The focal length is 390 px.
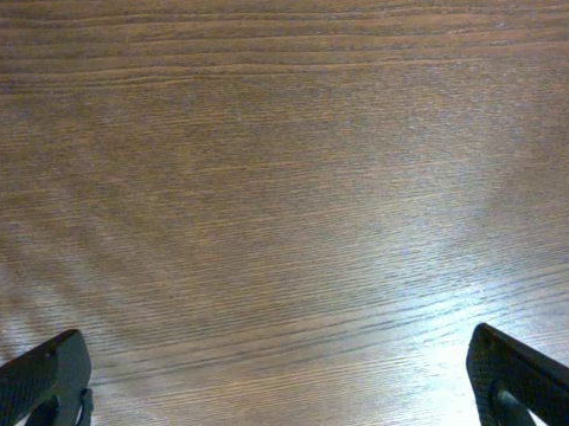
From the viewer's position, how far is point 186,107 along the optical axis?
0.629 ft

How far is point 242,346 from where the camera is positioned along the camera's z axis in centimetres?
23.1

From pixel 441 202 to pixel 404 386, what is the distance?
127 mm

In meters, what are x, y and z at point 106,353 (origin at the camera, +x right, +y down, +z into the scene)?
(-0.103, 0.081, 0.220)

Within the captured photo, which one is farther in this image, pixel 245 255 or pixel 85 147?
pixel 245 255

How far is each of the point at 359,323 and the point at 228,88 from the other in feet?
0.52

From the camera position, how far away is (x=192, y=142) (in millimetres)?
197

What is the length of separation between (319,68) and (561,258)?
200 mm

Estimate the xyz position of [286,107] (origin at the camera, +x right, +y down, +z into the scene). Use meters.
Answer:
(0.001, -0.055, 0.199)

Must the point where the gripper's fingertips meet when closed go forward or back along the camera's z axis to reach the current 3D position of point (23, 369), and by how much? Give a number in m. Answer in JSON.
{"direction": "back", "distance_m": 0.023}

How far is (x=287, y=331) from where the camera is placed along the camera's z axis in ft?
0.77

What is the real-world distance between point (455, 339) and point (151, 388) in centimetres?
19.6

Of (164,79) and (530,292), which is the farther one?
(530,292)

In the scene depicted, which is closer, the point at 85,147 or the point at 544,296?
the point at 85,147

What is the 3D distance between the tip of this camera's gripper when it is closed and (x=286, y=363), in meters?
0.16

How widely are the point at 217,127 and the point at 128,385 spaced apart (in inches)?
6.34

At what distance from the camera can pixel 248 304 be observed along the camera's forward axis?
0.23 m

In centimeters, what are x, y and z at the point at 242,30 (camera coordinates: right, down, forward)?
(-2.0, -8.9, 18.6)

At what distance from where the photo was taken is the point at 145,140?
7.60 inches

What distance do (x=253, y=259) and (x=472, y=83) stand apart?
155 millimetres

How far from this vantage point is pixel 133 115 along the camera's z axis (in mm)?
189

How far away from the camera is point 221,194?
0.675 feet

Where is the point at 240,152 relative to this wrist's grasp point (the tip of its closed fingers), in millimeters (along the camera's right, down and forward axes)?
(-21, -66, 106)

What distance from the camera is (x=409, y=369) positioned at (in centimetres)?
25.5

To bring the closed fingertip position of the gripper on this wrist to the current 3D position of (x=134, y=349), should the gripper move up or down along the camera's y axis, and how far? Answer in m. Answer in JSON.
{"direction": "down", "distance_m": 0.046}
